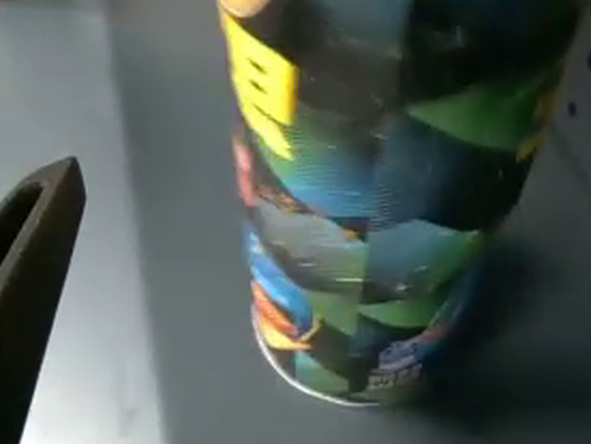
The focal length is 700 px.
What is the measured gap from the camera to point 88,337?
0.25 m

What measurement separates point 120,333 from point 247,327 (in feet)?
0.15

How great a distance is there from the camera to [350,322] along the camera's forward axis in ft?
0.53

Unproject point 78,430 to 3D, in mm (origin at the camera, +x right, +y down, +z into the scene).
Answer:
(-70, 68, 231)

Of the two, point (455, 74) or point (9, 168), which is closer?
point (455, 74)

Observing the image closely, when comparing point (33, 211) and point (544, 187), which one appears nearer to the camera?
point (33, 211)

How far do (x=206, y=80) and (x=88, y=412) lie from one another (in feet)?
0.49

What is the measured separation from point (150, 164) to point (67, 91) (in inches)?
2.25

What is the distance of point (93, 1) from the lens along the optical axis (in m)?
0.34

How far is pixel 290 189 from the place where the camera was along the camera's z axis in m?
0.13

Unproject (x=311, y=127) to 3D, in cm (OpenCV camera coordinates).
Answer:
(0.3, -1.5, 11.2)

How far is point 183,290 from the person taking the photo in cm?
25.4

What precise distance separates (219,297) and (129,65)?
124 millimetres

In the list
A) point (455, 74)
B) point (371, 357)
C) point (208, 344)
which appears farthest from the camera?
point (208, 344)

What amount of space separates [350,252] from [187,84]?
0.19 m

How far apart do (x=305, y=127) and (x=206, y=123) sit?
189mm

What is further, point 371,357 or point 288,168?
point 371,357

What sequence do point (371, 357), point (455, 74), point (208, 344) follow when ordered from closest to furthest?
point (455, 74) → point (371, 357) → point (208, 344)

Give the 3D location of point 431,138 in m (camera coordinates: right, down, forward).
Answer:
(0.021, -0.013, 0.108)

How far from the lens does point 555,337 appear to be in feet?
0.79

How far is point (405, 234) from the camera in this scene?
130 millimetres

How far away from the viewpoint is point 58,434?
230mm

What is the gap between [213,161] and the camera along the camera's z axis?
11.23 inches
